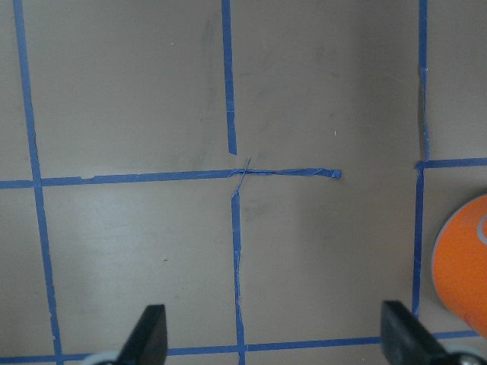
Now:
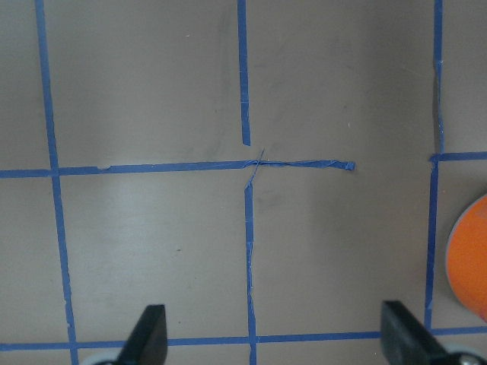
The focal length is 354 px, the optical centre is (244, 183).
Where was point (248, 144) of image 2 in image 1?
[234, 152]
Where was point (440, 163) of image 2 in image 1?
[425, 170]
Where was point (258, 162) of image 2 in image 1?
[244, 171]
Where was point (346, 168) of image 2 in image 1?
[333, 176]
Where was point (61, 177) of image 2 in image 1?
[43, 188]
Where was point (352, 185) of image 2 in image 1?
[339, 193]
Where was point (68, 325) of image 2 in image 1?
[54, 337]
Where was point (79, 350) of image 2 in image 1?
[65, 363]
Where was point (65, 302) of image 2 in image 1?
[50, 314]
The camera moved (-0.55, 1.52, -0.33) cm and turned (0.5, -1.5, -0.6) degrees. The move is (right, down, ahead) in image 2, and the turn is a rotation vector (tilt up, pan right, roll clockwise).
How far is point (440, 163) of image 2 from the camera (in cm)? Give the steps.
Match in image 1: (425, 170)
Lens distortion: small
With the camera's turn undone = (425, 170) rotated by (-0.5, 1.5, 0.6) degrees = (437, 175)
Shift in y = 175 − 163 = 12 px
Pixels from centre = 175 − 183 = -8 px
Depth = (focal length × move down − pixels from centre × move ahead) ÷ shift = (354 × 1.52 − (-8) × (-0.33)) ÷ 12 = (538.08 − 2.64) ÷ 12 = 535.44 ÷ 12 = 44.6 cm
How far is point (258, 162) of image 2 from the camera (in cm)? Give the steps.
Match in image 1: (244, 171)
Lens distortion: small
With the camera's turn undone = (244, 171) rotated by (-0.5, 1.5, 0.6) degrees = (253, 174)
Shift in y = 174 − 162 = 12 px
Pixels from centre = 174 − 183 = -9 px
Depth = (focal length × move down − pixels from centre × move ahead) ÷ shift = (354 × 1.52 − (-9) × (-0.33)) ÷ 12 = (538.08 − 2.97) ÷ 12 = 535.11 ÷ 12 = 44.6 cm
